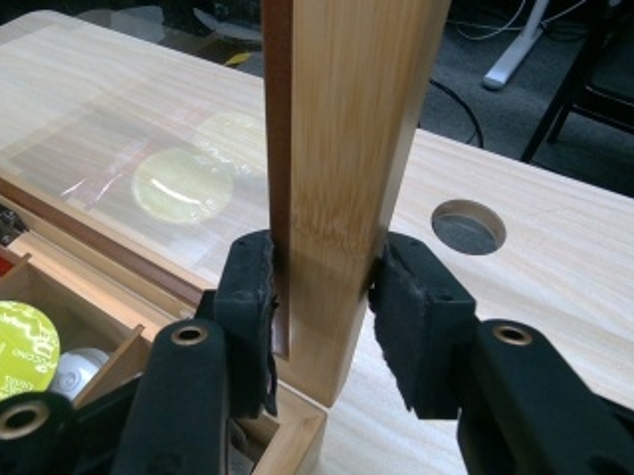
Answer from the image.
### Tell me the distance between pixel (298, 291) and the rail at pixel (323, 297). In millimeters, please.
Straight line: 6mm.

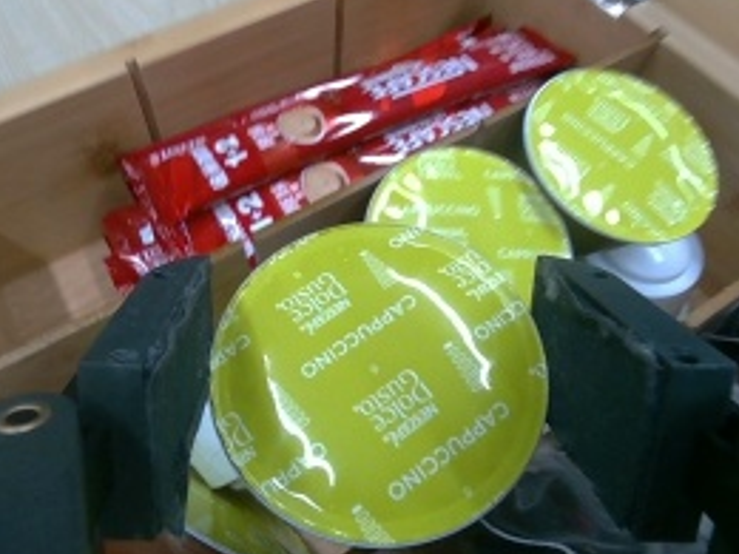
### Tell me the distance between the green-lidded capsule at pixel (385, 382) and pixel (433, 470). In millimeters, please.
Straight line: 13mm.

